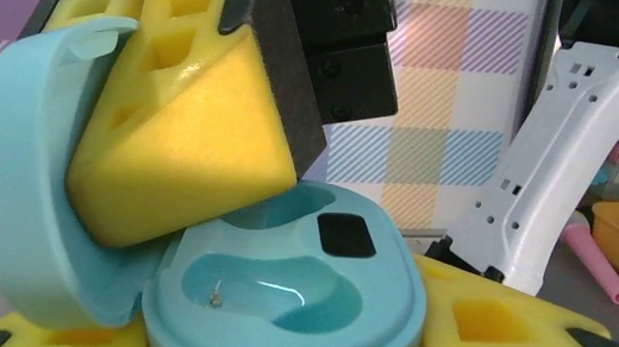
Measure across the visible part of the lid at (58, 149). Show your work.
Physical span ≈ 3.7 cm
Opposite edges: (45, 33), (78, 327)
Span in the image = sqrt((78 - 45)^2 + (327 - 33)^2) = 296 px
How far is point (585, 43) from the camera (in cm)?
36.1
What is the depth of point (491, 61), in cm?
67.1
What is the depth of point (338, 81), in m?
0.14
